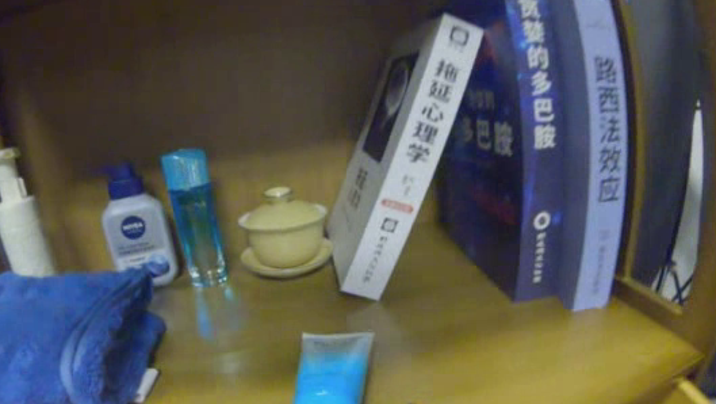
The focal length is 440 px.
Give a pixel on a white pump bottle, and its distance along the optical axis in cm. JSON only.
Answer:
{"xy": [16, 217], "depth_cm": 30.9}

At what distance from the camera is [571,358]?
243 mm

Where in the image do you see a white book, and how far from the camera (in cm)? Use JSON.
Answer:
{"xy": [401, 152], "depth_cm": 31.5}

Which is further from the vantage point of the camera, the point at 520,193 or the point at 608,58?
the point at 520,193

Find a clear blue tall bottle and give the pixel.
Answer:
(195, 216)

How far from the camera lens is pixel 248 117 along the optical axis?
17.51 inches

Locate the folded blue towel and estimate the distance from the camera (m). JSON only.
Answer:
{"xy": [30, 349], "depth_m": 0.179}

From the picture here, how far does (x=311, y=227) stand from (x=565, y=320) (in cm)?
22.6

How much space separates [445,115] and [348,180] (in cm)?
16.9

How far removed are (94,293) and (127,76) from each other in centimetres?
27.6

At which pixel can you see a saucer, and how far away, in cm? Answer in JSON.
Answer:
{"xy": [270, 271], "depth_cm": 38.4}

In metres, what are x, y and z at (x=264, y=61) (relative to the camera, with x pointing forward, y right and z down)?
(0.437, -0.092, -0.170)

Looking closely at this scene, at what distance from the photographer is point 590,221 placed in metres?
0.272

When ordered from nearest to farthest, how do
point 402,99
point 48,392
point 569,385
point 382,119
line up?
1. point 48,392
2. point 569,385
3. point 402,99
4. point 382,119

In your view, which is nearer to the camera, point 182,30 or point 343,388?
point 343,388

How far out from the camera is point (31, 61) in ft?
1.198

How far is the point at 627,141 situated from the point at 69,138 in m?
0.508

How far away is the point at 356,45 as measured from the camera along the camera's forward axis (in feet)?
1.500

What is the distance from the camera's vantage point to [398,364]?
259 mm

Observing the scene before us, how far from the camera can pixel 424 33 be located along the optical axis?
1.088 feet

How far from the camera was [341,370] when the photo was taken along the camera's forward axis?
0.700 feet

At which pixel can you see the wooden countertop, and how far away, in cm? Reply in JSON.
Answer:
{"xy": [500, 357], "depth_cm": 25.6}

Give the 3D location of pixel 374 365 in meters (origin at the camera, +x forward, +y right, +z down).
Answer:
(0.258, 0.013, 0.115)
